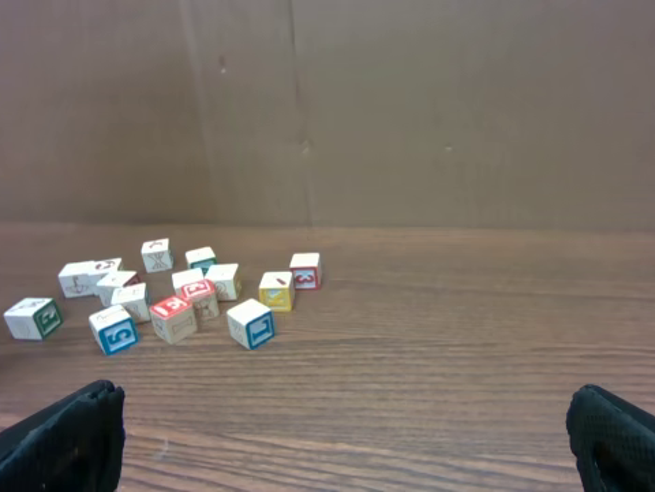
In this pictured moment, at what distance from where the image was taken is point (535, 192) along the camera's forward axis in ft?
1.846

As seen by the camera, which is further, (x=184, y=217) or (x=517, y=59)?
(x=184, y=217)

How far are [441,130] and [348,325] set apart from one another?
0.286 m

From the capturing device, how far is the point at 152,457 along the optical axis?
0.312 m

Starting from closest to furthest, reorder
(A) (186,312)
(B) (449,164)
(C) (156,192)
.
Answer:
(A) (186,312) < (B) (449,164) < (C) (156,192)

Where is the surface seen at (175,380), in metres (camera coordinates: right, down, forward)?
(-0.127, 0.113, 0.380)

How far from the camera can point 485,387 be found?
0.338 metres

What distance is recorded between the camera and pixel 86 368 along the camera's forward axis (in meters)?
0.406

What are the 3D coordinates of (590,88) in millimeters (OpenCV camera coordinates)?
(308, -185, 495)

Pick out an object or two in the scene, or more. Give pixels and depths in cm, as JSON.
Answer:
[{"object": "brown cardboard wall", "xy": [472, 111], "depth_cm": 53.6}]

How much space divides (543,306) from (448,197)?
0.706 feet

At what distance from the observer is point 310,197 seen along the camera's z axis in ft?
2.090

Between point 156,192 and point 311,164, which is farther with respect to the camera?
point 156,192

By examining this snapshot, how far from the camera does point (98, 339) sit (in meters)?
0.412

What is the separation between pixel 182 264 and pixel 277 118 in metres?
0.228

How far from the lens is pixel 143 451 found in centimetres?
31.7

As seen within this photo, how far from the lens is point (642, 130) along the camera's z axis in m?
0.502
